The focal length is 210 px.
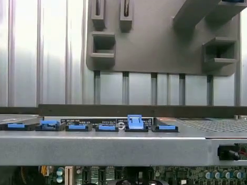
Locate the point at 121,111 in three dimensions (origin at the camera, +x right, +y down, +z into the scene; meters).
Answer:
(-0.003, 0.026, 0.270)

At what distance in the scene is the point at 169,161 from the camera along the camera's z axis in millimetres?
117

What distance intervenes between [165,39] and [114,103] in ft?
0.371

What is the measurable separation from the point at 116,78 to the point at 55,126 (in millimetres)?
160

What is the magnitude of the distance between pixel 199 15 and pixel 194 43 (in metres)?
0.047

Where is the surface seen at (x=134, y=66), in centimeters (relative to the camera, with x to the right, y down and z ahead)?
(1.5, -3.5, 28.6)

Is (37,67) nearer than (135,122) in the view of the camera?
No

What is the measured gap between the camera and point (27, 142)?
0.116 meters

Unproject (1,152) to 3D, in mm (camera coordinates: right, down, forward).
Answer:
(-69, 34, 115)

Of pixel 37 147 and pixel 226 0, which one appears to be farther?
pixel 226 0

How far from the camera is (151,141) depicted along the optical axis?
11.7 centimetres

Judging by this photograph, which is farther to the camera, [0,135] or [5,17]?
[5,17]

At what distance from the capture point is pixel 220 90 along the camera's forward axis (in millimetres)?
291

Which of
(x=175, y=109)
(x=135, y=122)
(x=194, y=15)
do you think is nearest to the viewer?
(x=135, y=122)

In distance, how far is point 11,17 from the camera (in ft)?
0.938

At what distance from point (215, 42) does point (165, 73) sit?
0.242 feet

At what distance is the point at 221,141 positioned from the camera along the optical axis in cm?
11.8

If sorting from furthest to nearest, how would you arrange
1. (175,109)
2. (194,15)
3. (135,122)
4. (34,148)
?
1. (175,109)
2. (194,15)
3. (135,122)
4. (34,148)

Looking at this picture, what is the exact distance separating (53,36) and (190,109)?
0.210 m

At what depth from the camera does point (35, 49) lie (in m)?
0.285

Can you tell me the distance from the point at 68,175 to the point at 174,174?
136mm

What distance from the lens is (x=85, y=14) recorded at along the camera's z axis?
0.956 feet

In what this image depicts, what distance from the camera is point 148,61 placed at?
287 mm
